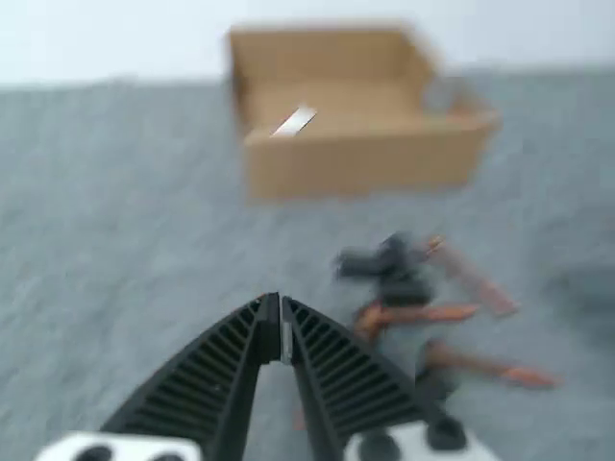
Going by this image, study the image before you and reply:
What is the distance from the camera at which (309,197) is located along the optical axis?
0.342 m

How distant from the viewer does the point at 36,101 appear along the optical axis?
17.26 inches

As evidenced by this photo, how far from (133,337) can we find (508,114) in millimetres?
416

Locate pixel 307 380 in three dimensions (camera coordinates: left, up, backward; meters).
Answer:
(0.000, -0.034, -0.097)

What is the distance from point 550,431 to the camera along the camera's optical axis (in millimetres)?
238

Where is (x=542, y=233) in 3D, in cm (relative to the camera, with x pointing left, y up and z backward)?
(-18.4, -0.2, -33.9)

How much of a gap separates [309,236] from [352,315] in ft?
0.238

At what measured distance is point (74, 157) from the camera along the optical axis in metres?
0.378

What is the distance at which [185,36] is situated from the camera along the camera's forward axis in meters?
0.457

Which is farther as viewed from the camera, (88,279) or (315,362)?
(88,279)

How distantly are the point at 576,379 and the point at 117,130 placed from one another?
1.350 ft

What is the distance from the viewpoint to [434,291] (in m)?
0.297

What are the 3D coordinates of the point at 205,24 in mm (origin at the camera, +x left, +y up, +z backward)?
(104, 214, -451)

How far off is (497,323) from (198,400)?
0.245m

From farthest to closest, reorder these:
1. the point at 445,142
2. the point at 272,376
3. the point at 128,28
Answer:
the point at 128,28 → the point at 445,142 → the point at 272,376

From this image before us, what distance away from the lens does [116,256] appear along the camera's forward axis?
30.5 cm

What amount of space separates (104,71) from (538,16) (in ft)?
1.627

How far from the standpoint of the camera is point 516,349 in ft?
0.889

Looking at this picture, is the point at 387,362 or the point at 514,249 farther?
the point at 514,249

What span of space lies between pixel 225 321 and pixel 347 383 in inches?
1.53

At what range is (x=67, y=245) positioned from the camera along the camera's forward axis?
1.018ft

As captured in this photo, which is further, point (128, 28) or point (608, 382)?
point (128, 28)

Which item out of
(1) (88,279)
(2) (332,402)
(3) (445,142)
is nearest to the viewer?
(2) (332,402)
